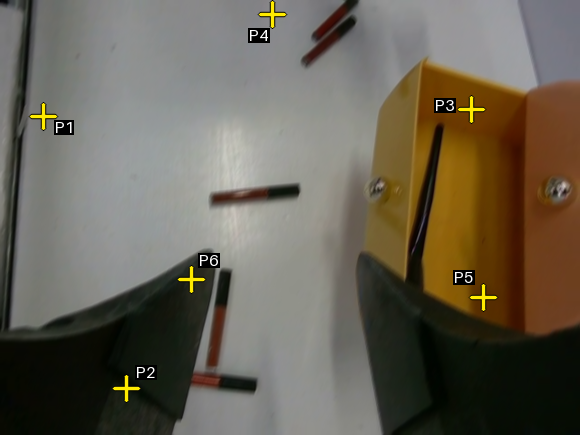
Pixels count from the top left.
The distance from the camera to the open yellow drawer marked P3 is 13.4 inches.
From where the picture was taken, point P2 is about 3.0 inches away.
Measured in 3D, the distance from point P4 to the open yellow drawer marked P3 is 11.6 inches.
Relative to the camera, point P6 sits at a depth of 4.7 inches.
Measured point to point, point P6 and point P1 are 15.1 inches apart.
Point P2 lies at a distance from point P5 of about 13.5 inches.
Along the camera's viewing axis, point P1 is 15.2 inches out.
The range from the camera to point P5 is 13.3 inches.
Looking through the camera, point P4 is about 18.7 inches away.
